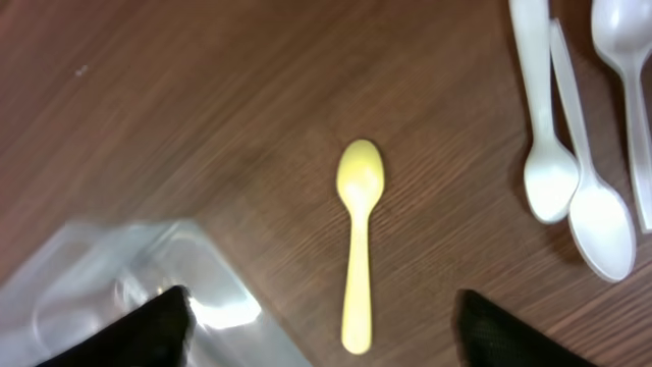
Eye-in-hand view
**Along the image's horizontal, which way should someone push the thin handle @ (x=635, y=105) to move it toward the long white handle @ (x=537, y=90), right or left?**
left

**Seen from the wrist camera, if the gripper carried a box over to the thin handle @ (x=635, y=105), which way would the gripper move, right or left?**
right

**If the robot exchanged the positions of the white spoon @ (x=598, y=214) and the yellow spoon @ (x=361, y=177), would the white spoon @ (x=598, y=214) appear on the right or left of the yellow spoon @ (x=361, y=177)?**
left

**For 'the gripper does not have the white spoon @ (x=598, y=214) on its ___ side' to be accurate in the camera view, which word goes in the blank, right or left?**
left

